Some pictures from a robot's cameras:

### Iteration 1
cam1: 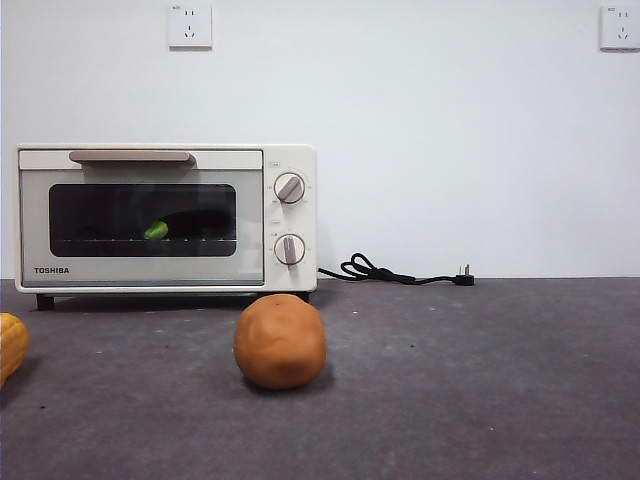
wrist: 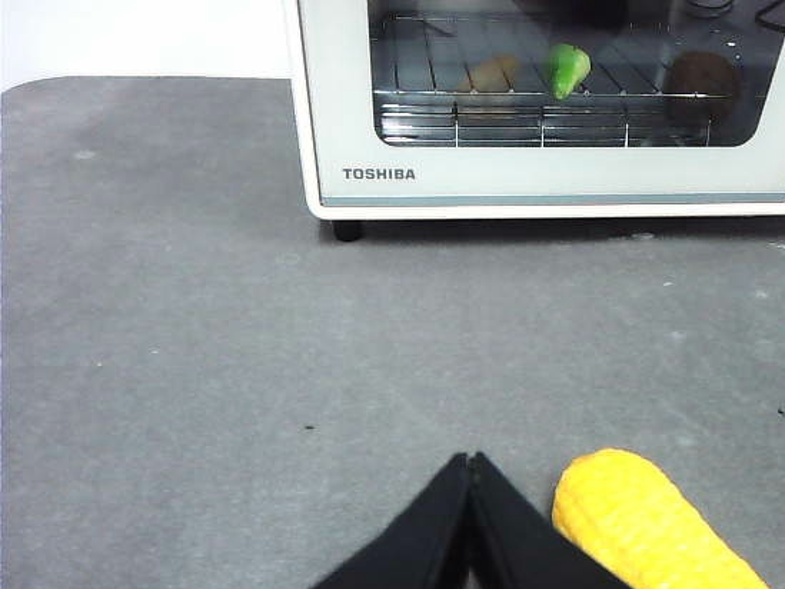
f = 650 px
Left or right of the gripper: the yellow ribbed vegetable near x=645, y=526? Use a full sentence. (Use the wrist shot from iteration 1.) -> To reach the yellow ribbed vegetable near x=645, y=526, the hand has to go right.

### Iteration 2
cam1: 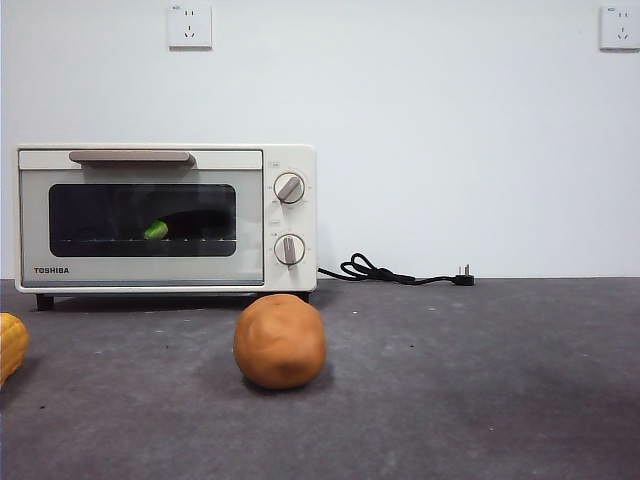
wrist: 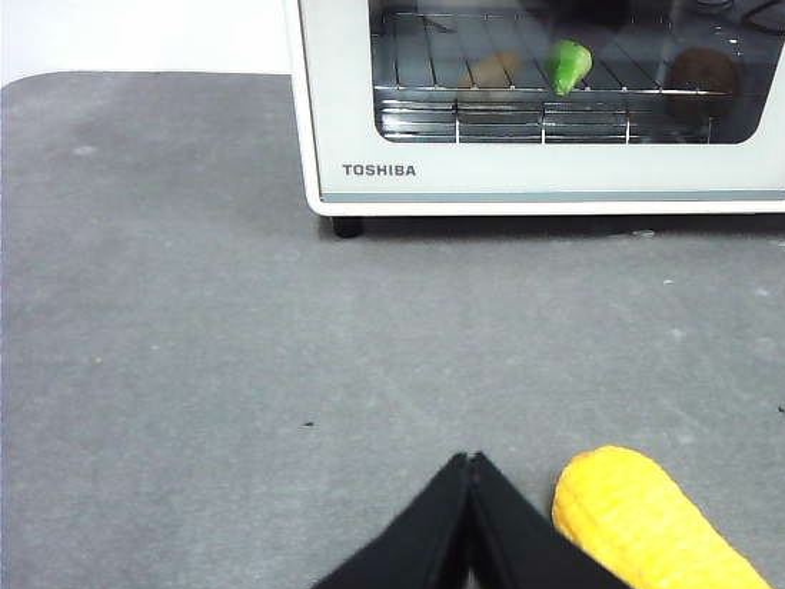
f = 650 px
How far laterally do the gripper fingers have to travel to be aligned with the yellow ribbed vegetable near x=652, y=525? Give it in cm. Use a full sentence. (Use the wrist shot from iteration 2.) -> To be in line with the yellow ribbed vegetable near x=652, y=525, the fingertips should slide 5.5 cm to the right.
